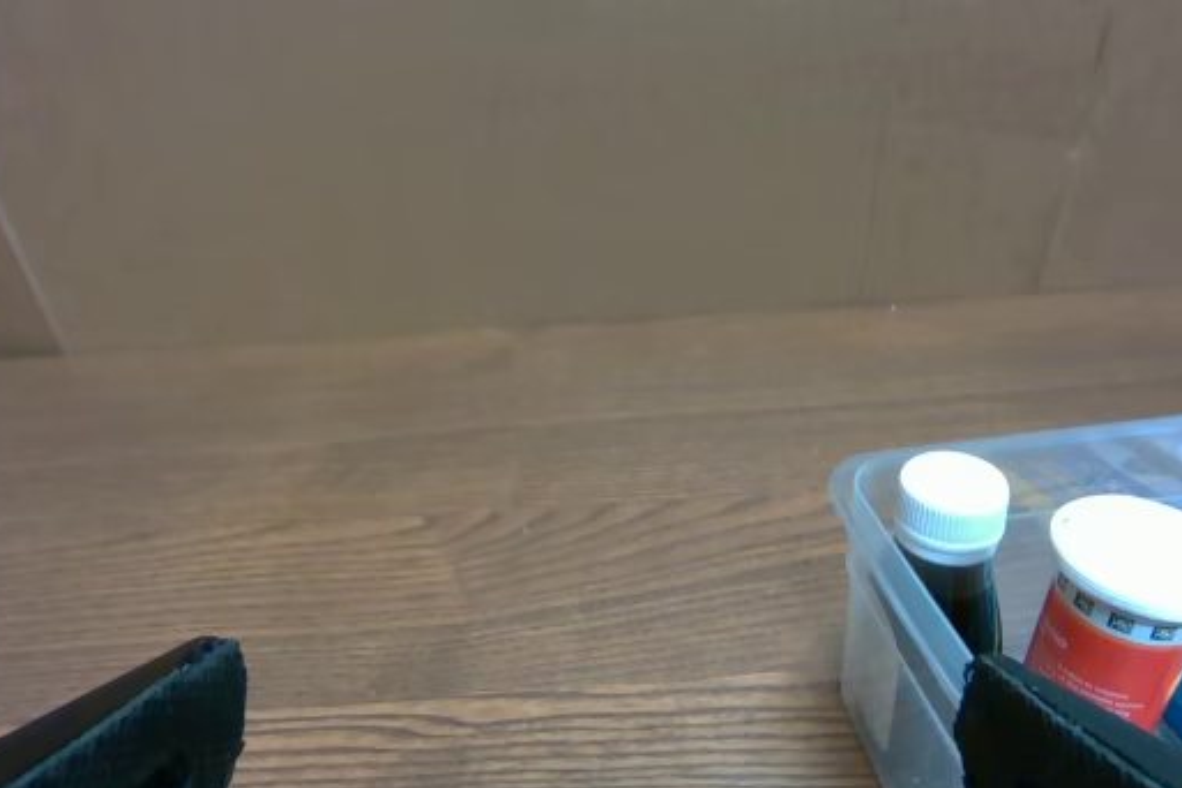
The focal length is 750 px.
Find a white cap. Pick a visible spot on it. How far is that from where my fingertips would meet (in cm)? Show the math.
Where the fingertips would meet: pixel (592, 681), depth ≈ 9.5 cm
White cap: pixel (952, 485), depth ≈ 21.0 cm
Ahead = object depth − fingertip depth = 21.0 − 9.5 = 11.5 cm
Right of the fingertips ≈ 10.0 cm
Down from the fingertips ≈ -1.4 cm
Total distance = √(ahead² + right² + down²) = √(11.5² + 10.0² + (-1.4)²) = 15.3 cm
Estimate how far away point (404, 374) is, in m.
0.549
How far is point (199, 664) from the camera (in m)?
0.086
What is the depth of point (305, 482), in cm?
43.6
